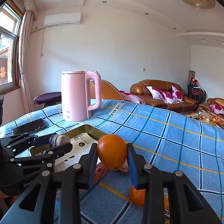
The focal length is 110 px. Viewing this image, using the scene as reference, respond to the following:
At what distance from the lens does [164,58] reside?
269.4cm

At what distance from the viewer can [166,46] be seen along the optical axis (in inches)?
101.12

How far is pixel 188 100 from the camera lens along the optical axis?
8.661ft

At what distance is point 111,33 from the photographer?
200.6 cm

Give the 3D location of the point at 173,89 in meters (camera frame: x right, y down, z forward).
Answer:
(1.784, -0.674, 2.668)

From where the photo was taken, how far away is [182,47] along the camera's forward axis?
2784 mm

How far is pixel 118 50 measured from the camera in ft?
7.267

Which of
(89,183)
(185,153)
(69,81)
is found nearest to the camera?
(89,183)

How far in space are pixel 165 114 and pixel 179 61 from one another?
383.7 centimetres

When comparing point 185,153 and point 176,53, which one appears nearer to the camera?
point 185,153

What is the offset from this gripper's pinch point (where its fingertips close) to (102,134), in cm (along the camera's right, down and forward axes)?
(-2.6, 1.8, 16.6)

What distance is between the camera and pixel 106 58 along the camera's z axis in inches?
86.85

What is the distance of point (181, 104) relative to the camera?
2278 millimetres

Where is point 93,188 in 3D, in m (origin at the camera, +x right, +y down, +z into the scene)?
(-0.036, 0.151, 0.166)

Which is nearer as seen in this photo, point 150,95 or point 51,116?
point 51,116

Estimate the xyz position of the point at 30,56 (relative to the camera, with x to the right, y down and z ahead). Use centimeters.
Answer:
(-176.9, -125.6, 154.9)

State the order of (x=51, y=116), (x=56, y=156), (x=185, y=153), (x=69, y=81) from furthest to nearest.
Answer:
1. (x=51, y=116)
2. (x=69, y=81)
3. (x=185, y=153)
4. (x=56, y=156)

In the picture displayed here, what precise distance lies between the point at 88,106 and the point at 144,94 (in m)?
2.105

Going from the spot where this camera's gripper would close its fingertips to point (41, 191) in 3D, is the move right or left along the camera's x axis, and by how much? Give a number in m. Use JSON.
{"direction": "left", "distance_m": 0.042}

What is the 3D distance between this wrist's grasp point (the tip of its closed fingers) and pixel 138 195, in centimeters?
10.0

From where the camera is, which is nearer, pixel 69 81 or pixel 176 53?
pixel 69 81

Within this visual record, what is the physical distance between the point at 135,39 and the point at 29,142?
2949mm

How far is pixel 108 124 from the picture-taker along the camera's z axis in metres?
0.413

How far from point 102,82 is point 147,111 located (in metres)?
1.056

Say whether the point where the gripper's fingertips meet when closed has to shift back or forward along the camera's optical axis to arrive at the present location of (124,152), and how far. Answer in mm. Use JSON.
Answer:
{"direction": "back", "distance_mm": 30}

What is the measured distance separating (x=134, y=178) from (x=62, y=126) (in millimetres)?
383

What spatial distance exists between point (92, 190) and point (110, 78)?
7.972 ft
